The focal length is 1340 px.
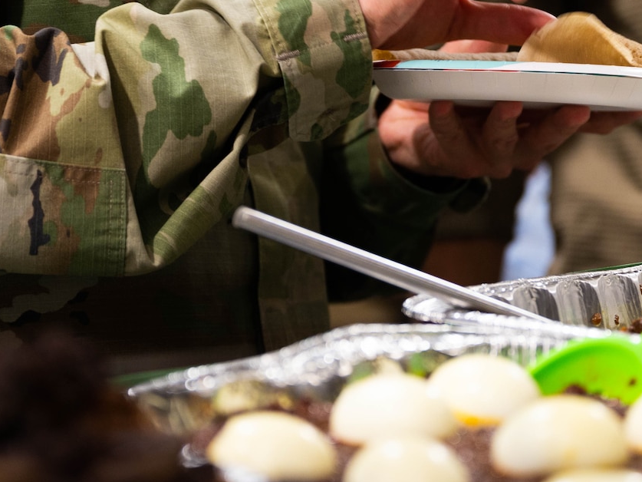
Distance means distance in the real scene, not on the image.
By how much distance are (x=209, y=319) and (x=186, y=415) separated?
1.92ft

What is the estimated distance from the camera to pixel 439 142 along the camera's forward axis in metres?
1.38

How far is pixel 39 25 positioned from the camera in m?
1.18

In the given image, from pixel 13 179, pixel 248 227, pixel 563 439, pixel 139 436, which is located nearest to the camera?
pixel 139 436

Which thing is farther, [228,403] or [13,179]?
[13,179]

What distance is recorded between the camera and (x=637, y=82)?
3.43 ft

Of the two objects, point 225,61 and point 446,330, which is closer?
point 446,330

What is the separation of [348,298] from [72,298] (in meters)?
0.49

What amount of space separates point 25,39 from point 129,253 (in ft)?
0.61

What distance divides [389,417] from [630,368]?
0.52 feet

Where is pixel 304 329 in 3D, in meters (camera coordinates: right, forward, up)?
(-0.02, 1.38, -0.09)

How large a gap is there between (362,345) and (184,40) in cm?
36

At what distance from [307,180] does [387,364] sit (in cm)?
65

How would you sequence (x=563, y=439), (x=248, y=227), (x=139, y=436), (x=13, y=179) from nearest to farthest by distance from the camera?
1. (x=139, y=436)
2. (x=563, y=439)
3. (x=248, y=227)
4. (x=13, y=179)

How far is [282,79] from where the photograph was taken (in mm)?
1061

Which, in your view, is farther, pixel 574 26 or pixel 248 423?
pixel 574 26

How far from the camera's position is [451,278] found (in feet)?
6.23

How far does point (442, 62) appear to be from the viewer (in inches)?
42.5

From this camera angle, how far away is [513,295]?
1030 millimetres

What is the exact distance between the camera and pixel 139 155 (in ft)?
3.45

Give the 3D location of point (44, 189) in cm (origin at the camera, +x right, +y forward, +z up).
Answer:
(-21, 103, 4)

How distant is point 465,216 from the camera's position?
1885mm

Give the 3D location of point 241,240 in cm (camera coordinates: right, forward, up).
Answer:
(-8, 132, 0)
